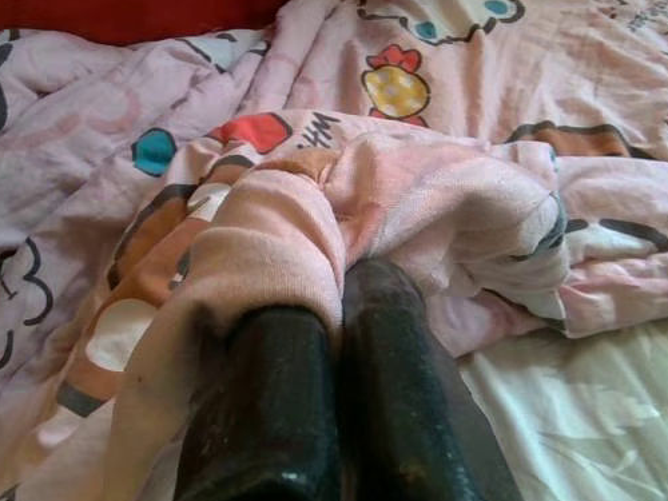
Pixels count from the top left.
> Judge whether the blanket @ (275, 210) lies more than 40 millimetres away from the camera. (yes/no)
Yes
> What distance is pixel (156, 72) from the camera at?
About 438 millimetres
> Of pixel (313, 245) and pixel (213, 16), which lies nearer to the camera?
Pixel (313, 245)
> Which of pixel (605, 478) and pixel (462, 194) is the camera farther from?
Pixel (605, 478)
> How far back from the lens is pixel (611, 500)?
About 328 millimetres
